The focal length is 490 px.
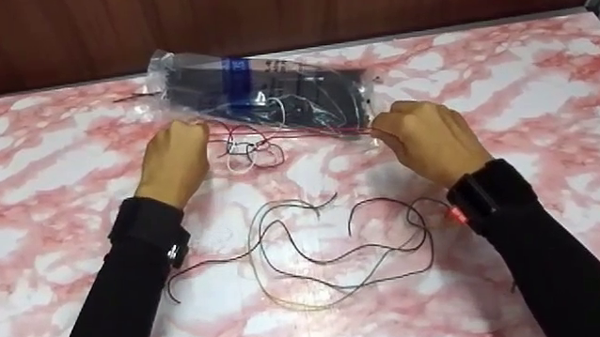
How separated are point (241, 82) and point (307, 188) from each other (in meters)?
0.19

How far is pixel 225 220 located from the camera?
664 mm

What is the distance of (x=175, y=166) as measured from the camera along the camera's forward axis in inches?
21.90

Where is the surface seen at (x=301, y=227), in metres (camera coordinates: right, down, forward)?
(0.000, 0.078, 0.660)

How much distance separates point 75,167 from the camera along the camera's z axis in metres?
0.71

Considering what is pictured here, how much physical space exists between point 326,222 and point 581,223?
12.37 inches

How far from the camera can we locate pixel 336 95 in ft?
2.39

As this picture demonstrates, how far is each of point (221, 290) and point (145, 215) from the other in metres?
0.16

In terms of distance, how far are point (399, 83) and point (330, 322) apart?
0.39 meters

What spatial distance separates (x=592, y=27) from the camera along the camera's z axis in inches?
34.20

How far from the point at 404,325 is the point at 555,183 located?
289 millimetres

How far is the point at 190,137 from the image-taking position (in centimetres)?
57.0

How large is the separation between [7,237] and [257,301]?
361 millimetres

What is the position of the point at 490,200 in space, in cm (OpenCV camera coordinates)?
(18.7, 3.0, 51.8)

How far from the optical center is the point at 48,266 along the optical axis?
629 mm

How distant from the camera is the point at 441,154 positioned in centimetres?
55.1

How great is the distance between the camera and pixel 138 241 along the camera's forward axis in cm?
49.6

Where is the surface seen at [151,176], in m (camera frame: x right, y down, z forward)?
(-0.171, 0.009, 0.554)
